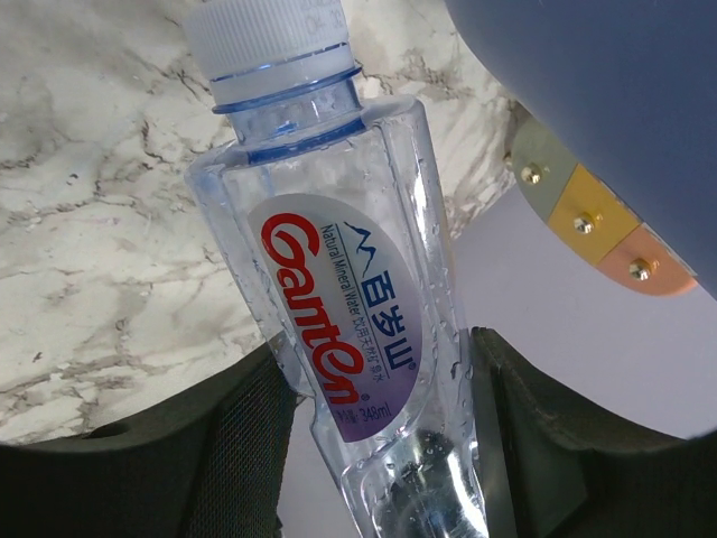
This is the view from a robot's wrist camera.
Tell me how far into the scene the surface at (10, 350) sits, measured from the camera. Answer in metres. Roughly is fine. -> Approx. 0.28 metres
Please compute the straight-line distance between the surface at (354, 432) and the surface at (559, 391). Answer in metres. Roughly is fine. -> Approx. 0.05 metres
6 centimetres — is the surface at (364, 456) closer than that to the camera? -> Nope
